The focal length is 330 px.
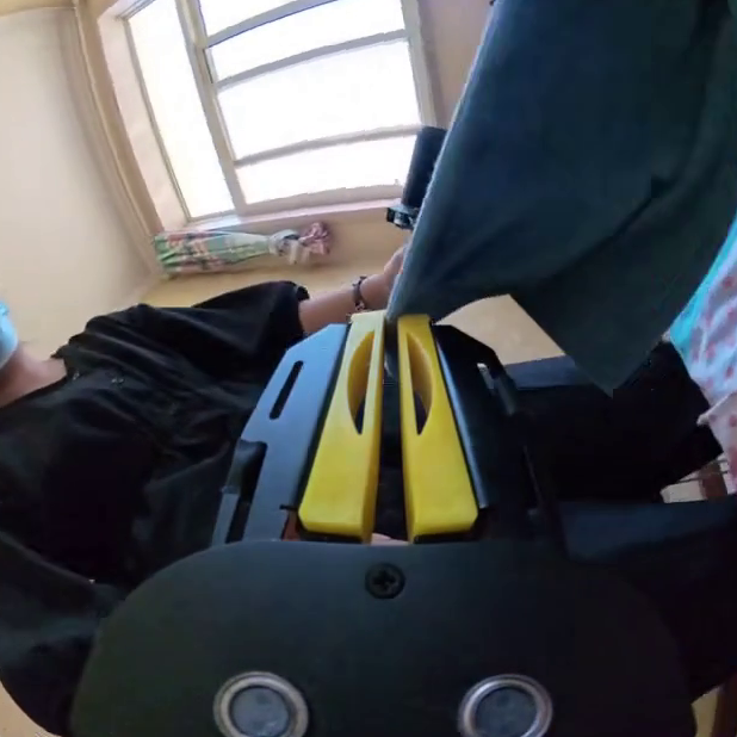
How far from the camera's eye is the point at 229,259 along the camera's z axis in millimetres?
2407

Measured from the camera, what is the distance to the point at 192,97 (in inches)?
72.28

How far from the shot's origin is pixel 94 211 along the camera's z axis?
2075mm

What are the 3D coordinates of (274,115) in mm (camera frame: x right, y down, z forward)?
(-689, -1743, 1868)

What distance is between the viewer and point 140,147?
6.628 feet

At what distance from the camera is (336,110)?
1762 mm

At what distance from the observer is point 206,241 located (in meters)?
2.34

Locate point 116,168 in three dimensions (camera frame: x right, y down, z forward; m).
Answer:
(-2.166, -1.581, 2.023)

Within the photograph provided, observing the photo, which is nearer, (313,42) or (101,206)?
(313,42)

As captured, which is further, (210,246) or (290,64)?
(210,246)

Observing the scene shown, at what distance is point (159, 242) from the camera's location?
2497 millimetres

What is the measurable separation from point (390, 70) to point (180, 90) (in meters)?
1.70

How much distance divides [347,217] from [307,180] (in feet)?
1.61

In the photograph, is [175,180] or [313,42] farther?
[175,180]

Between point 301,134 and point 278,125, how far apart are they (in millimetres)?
190

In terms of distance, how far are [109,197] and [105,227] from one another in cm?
26.8

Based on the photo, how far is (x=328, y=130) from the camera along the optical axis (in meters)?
1.89

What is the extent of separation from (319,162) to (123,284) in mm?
2079

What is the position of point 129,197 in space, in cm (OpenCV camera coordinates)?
(-210.9, -139.7, 223.1)

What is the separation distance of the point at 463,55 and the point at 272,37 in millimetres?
1292

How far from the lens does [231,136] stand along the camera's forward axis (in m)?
2.05
